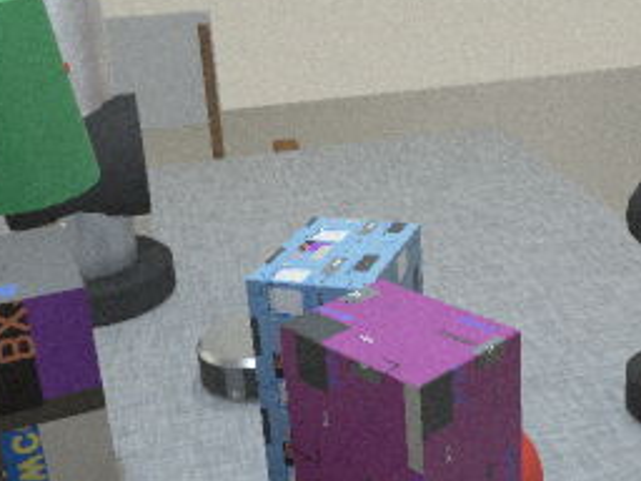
Relative to the camera, the spot at (98, 191) is deeper than the box at (409, 479) by 43.4cm.
Between the spot at (28, 379) and the cup at (1, 101), the nearer to the camera turns out to be the spot at (28, 379).
In terms of distance to the camera, between the spot at (11, 346) and the spot at (186, 226) the larger belongs to the spot at (186, 226).
